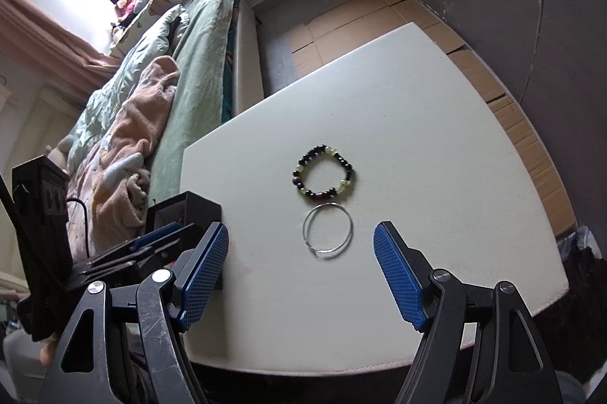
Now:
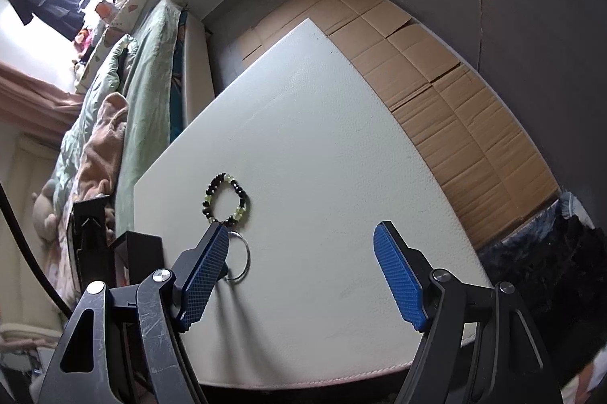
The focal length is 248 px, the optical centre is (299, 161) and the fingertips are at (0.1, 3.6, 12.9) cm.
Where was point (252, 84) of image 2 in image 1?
[352, 70]
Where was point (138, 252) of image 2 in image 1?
[197, 215]
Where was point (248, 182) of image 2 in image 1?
[355, 157]
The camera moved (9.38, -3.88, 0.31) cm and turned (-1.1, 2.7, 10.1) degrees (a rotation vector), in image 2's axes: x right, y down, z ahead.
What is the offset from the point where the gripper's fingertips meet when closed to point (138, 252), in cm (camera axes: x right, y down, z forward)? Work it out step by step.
Same point in image 1: (197, 215)
Lens distortion: too large to triangulate
Estimated depth ≈ 26.3 cm
Right of the camera ≈ -21.5 cm
Down from the camera ≈ 12.1 cm
From the fingertips = (right, down, depth) - fingertips = (-21.5, 12.1, 26.3) - (0.1, 3.6, 12.9) = (-21.6, 8.5, 13.4) cm
Would the fingertips close on that exact spot? no
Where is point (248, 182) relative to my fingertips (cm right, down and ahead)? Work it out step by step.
Same point in image 1: (355, 157)
Lens distortion: small
Without the rotation = (355, 157) rotated by (1.1, -2.7, -10.1) degrees = (341, 144)
Parallax in x = 341 - 248 = 93 px
Pixels from centre = 341 - 299 = 42 px
Depth = (focal length * move right - pixels from centre * move ahead) / parallax = (248 * 9.38 - 42 * 0.31) / 93 = (2326.24 - 13.02) / 93 = 2313.22 / 93 = 24.9 cm
Right of the camera = (x - centre x) * depth / focal length = (248 - 299) * 24.9 / 248 = -5.1 cm
Down from the camera = (y - centre y) * depth / focal length = (182 - 161) * 24.9 / 248 = 2.1 cm
From the fingertips = (right, down, depth) - fingertips = (-5.1, 2.1, 24.9) - (0.1, 3.6, 12.9) = (-5.2, -1.5, 12.0) cm
Would the fingertips close on that exact spot? no
